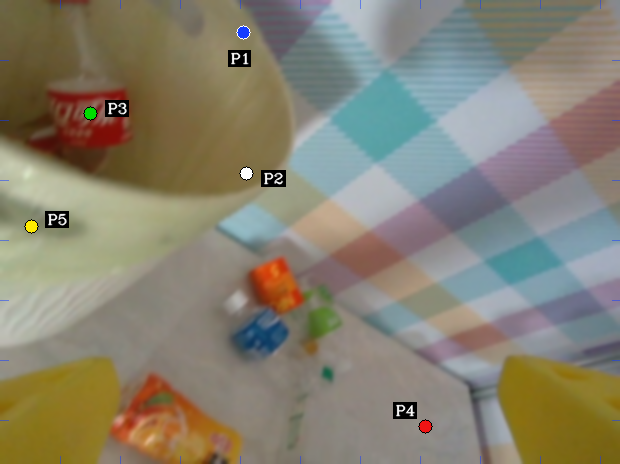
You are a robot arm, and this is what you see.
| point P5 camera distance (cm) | 16.3 |
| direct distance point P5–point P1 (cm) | 23.8 |
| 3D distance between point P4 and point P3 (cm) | 74.7 |
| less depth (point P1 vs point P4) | point P1 |
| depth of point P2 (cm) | 30.5 |
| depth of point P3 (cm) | 31.0 |
